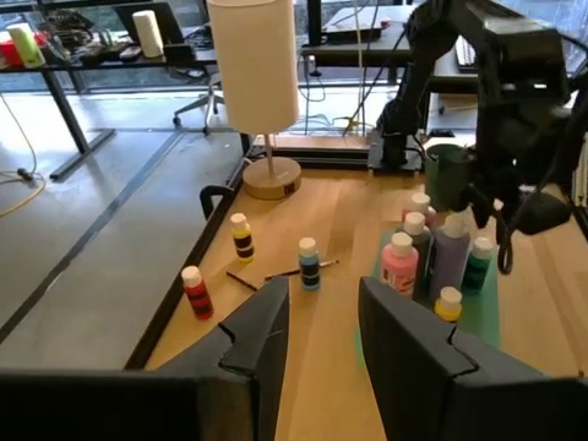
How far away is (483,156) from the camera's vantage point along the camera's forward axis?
1.617 feet

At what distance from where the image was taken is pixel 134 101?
382.5 centimetres

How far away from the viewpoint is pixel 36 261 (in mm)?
2096

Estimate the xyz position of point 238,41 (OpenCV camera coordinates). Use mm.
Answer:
(-99, -317, 700)

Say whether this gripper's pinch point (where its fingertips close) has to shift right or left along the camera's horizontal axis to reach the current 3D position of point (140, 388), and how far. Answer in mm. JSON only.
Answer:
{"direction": "left", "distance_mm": 21}

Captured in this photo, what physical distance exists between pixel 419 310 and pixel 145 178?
283.2 centimetres

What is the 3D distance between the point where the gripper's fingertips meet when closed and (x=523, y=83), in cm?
43.1

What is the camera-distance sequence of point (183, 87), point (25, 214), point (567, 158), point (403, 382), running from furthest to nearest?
point (183, 87) → point (25, 214) → point (567, 158) → point (403, 382)

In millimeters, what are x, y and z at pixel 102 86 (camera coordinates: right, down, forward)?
(-1946, -1359, 3965)

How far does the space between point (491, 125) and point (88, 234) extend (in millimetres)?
2283

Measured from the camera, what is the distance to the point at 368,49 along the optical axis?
1262mm

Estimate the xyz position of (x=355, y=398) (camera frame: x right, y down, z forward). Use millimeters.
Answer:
(84, 243, 539)

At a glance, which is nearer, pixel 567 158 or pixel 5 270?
pixel 567 158

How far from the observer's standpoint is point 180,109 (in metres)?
3.322

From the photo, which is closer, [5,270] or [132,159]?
[5,270]

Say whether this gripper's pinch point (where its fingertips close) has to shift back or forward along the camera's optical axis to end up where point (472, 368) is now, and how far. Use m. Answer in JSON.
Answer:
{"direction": "back", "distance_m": 0.050}

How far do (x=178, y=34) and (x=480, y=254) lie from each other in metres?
2.207

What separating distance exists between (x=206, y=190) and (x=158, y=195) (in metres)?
1.739

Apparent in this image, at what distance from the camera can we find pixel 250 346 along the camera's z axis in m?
0.066

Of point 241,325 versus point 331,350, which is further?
point 331,350

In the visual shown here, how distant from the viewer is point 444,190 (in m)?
0.513

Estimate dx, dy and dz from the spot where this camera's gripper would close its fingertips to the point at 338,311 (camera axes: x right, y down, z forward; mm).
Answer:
(65, 130, 545)

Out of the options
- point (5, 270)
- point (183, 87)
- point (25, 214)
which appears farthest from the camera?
point (183, 87)

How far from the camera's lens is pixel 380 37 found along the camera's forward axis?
1.351 meters

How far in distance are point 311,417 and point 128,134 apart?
3.224 metres

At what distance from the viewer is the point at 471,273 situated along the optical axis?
632mm

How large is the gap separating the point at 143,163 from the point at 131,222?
694mm
